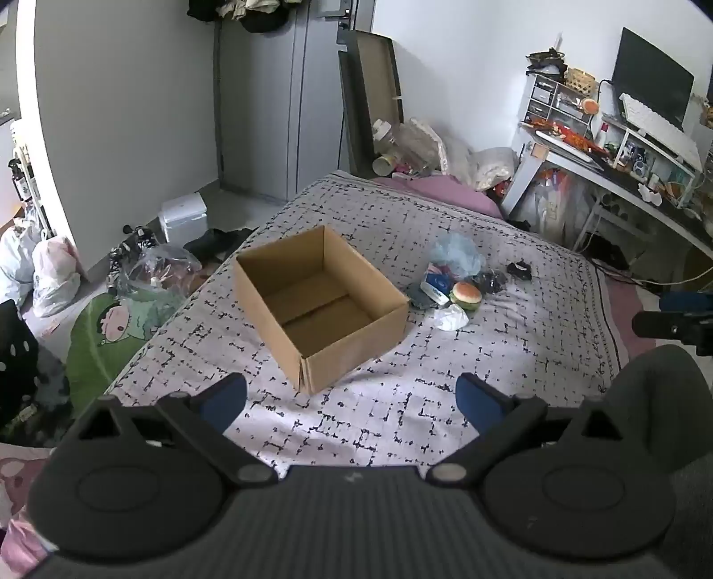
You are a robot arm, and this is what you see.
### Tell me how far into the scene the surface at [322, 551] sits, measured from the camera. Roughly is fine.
40 mm

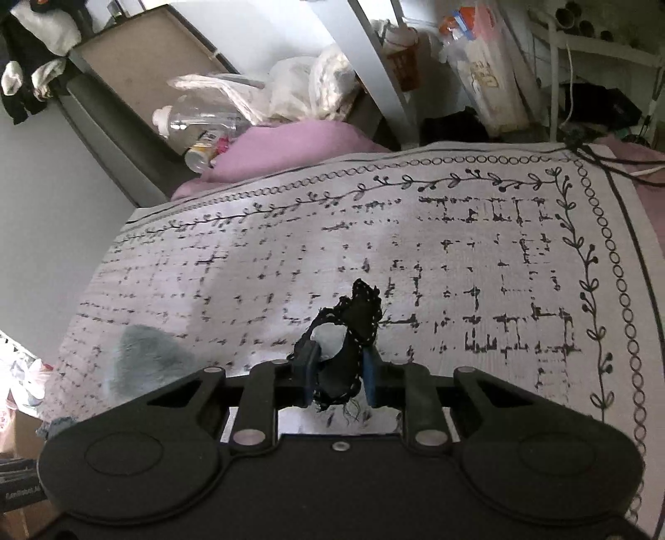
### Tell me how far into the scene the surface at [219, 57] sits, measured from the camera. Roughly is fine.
678 mm

